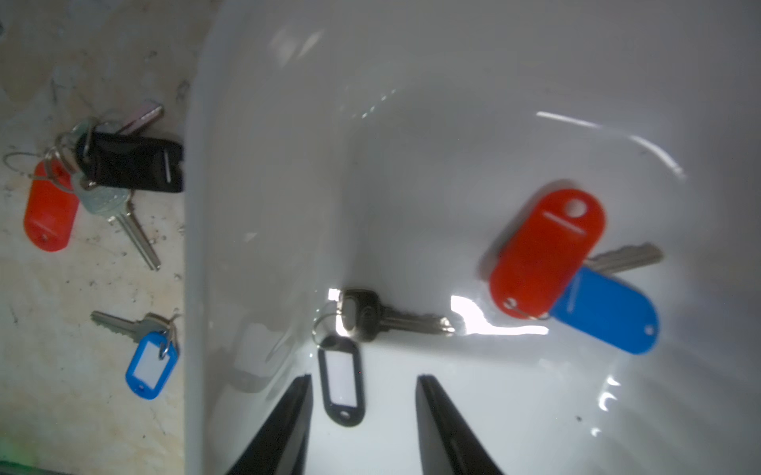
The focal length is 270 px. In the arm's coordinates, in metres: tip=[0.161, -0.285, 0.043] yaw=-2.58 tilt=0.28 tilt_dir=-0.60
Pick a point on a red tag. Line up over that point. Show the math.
Red tag: pixel (543, 256)
Where the gripper would land: (379, 337)
Offset right in the image ≈ 0.061 m
Offset up in the image ≈ 0.043 m
Image right, in the arm's axes = (cos(yaw), sin(yaw)) = (cos(-2.58), sin(-2.58)) = (-0.846, -0.533)
Image up, in the arm's axes = (-sin(yaw), cos(yaw)) = (0.533, -0.846)
Move = offset right × image right + offset up × image up = 0.061 × (-0.846, -0.533) + 0.043 × (0.533, -0.846) = (-0.029, -0.069) m
New position = tip + move = (0.161, -0.285) + (-0.029, -0.069) = (0.132, -0.354) m
Length of the move = √((-0.029)² + (-0.069)²) = 0.075 m
Already lined up (within 0.02 m)? 0.075 ≥ 0.02, so no
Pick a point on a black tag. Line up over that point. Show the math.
Black tag: pixel (133, 162)
Where the gripper would land: (379, 337)
Offset right in the image ≈ -0.111 m
Offset up in the image ≈ 0.076 m
Image right, in the arm's axes = (cos(yaw), sin(yaw)) = (cos(-2.58), sin(-2.58)) = (-0.846, -0.533)
Image up, in the arm's axes = (-sin(yaw), cos(yaw)) = (0.533, -0.846)
Move = offset right × image right + offset up × image up = -0.111 × (-0.846, -0.533) + 0.076 × (0.533, -0.846) = (0.134, -0.005) m
New position = tip + move = (0.161, -0.285) + (0.134, -0.005) = (0.295, -0.290) m
Length of the move = √(0.134² + (-0.005)²) = 0.134 m
Already lined up (within 0.02 m)? 0.134 ≥ 0.02, so no
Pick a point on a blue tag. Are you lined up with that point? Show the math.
Blue tag: pixel (601, 307)
Where the gripper would land: (379, 337)
Offset right in the image ≈ 0.083 m
Offset up in the image ≈ 0.025 m
Image right, in the arm's axes = (cos(yaw), sin(yaw)) = (cos(-2.58), sin(-2.58)) = (-0.846, -0.533)
Image up, in the arm's axes = (-sin(yaw), cos(yaw)) = (0.533, -0.846)
Move = offset right × image right + offset up × image up = 0.083 × (-0.846, -0.533) + 0.025 × (0.533, -0.846) = (-0.057, -0.065) m
New position = tip + move = (0.161, -0.285) + (-0.057, -0.065) = (0.104, -0.350) m
Length of the move = √((-0.057)² + (-0.065)²) = 0.086 m
Lined up (within 0.02 m)? 0.086 ≥ 0.02, so no
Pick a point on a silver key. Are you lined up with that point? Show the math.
Silver key: pixel (104, 200)
Where the gripper would land: (379, 337)
Offset right in the image ≈ -0.133 m
Offset up in the image ≈ 0.060 m
Image right, in the arm's axes = (cos(yaw), sin(yaw)) = (cos(-2.58), sin(-2.58)) = (-0.846, -0.533)
Image up, in the arm's axes = (-sin(yaw), cos(yaw)) = (0.533, -0.846)
Move = offset right × image right + offset up × image up = -0.133 × (-0.846, -0.533) + 0.060 × (0.533, -0.846) = (0.144, 0.020) m
New position = tip + move = (0.161, -0.285) + (0.144, 0.020) = (0.305, -0.265) m
Length of the move = √(0.144² + 0.020²) = 0.145 m
Lined up (within 0.02 m)? 0.145 ≥ 0.02, so no
